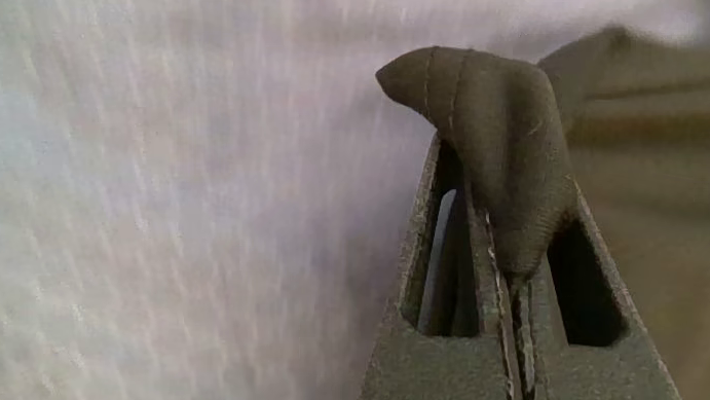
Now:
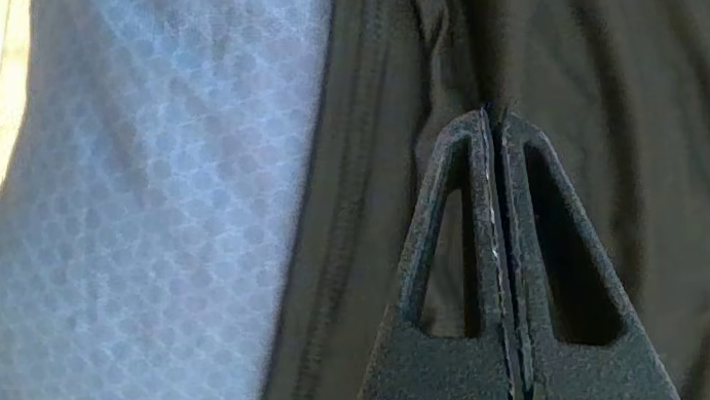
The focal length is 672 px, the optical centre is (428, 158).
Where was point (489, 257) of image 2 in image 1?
on the gripper
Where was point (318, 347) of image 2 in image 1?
out of view
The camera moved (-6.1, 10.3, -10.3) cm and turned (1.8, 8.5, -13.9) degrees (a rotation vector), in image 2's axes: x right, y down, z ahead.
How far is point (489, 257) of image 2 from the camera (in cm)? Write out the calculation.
In image 1: it moves with the camera, so can't triangulate
Depth by eye ≈ 9.6 cm
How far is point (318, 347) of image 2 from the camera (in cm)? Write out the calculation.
In image 1: out of view, so can't triangulate
Depth by eye ≈ 23.5 cm
